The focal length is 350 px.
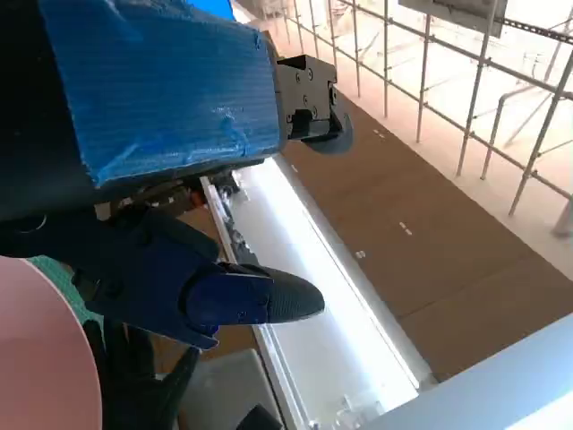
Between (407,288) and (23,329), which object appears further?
(407,288)

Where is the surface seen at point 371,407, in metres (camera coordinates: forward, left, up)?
(1.788, -0.439, -0.974)

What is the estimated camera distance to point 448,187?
8.322 ft

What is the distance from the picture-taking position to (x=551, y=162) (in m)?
2.483

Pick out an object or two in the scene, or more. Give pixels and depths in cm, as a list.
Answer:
- bowl [40,350]: 31.2 cm

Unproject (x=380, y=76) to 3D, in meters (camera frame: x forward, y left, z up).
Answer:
(3.697, -1.010, 1.488)

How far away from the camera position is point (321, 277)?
2.386m

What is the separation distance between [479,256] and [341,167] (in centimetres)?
128.0

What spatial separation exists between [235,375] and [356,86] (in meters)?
3.396

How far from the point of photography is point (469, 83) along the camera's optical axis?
2.899 meters

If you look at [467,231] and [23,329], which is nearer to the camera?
[23,329]

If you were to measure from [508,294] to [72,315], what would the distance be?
7.053ft

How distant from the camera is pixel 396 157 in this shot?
289.3 cm

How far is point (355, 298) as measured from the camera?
220.8cm

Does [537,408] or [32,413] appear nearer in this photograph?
[32,413]

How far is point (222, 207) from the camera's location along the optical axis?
3.007 m

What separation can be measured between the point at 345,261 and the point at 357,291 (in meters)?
0.237

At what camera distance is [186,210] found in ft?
9.137
